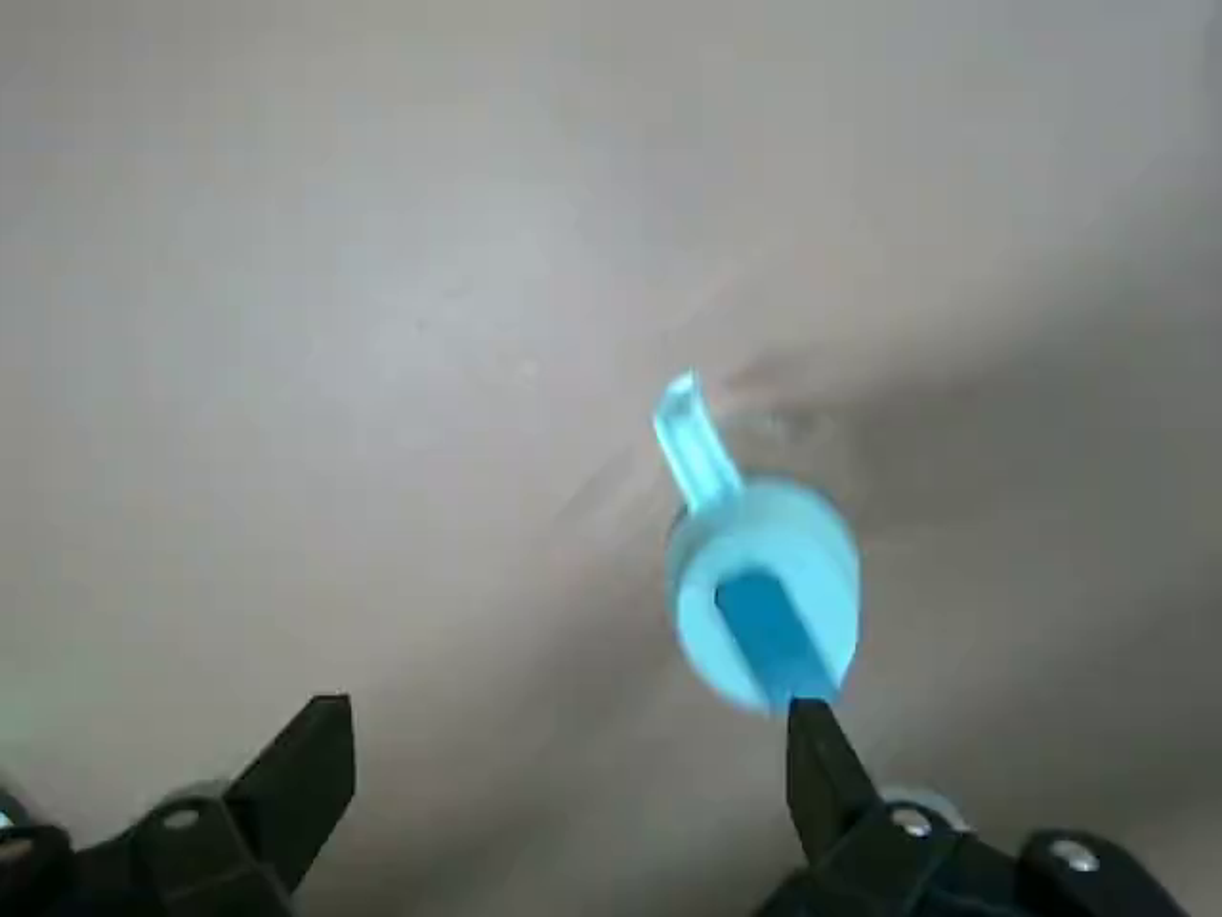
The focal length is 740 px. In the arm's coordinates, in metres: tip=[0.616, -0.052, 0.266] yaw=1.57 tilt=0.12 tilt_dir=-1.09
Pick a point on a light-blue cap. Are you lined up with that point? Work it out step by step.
Light-blue cap: at (760, 554)
Going straight down, the gripper lands at: (657, 473)
Error right in the picture ≈ 0.045 m
Error up in the picture ≈ 0.004 m
Picture right, in the arm's axes = (cos(yaw), sin(yaw)) = (cos(1.57), sin(1.57)) = (0.001, 1.000)
Picture up, in the arm's axes = (-sin(yaw), cos(yaw)) = (-1.000, 0.001)
Move = error right × picture right + error up × picture up = 0.045 × (0.001, 1.000) + 0.004 × (-1.000, 0.001) = (-0.004, 0.045) m
Target = tip + move = (0.616, -0.052) + (-0.004, 0.045) = (0.612, -0.007) m
Distance to move = √((-0.004)² + 0.045²) = 0.045 m
Lined up (within 0.02 m)? 0.045 ≥ 0.02, so no
